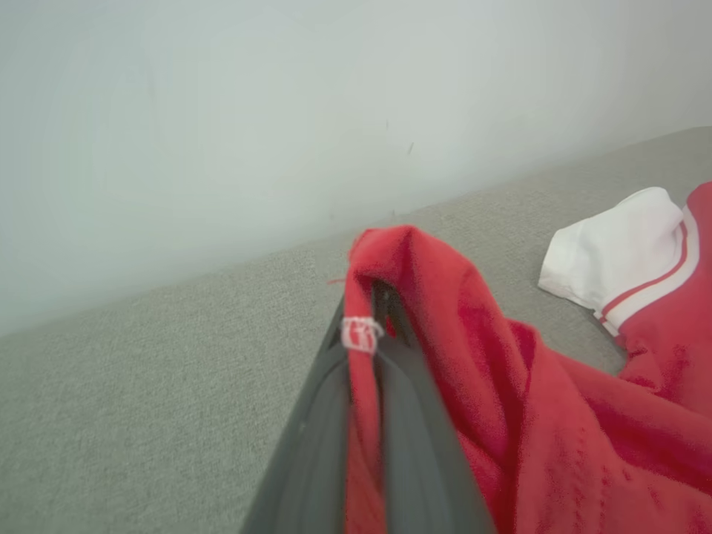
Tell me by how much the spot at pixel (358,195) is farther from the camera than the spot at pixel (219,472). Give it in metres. 0.33 meters.
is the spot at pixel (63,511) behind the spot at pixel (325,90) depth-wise Nope.
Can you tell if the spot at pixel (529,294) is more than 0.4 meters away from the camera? Nope.
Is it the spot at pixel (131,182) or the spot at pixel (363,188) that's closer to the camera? The spot at pixel (131,182).
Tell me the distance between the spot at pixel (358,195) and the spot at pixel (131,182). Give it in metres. 0.27 meters.
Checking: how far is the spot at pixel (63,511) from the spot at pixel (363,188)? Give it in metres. 0.43 meters.
